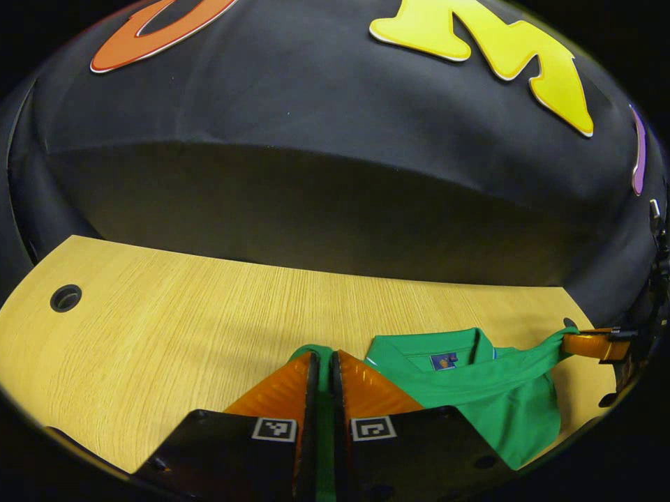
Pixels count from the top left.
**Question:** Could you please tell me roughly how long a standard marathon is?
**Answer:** About 42 kilometres

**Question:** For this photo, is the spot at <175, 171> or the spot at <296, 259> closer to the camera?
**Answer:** The spot at <175, 171>

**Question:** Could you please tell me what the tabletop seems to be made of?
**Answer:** Light wood or wood-effect laminate

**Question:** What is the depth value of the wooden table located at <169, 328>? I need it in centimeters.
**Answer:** About 18.7 cm

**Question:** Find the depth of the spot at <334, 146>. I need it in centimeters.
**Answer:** About 17.7 cm

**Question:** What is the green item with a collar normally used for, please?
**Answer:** Wearing on the upper body

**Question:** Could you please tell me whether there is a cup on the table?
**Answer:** No, there isn't

